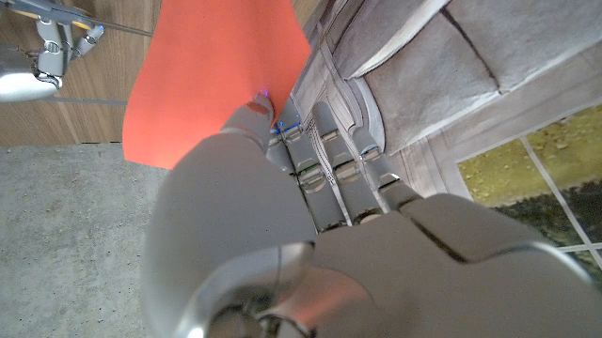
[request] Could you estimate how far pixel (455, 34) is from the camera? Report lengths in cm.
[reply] Its depth is about 31.8 centimeters.
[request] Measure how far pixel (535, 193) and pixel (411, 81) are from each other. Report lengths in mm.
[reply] Approximately 234 millimeters.
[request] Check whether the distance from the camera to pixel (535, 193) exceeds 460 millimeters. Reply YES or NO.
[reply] NO
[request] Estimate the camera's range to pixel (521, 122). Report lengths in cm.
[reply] 26.9 centimeters from the camera.
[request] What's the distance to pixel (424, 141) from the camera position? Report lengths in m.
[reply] The camera is 0.372 meters from pixel (424, 141).
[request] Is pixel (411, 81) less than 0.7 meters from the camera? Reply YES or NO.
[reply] YES
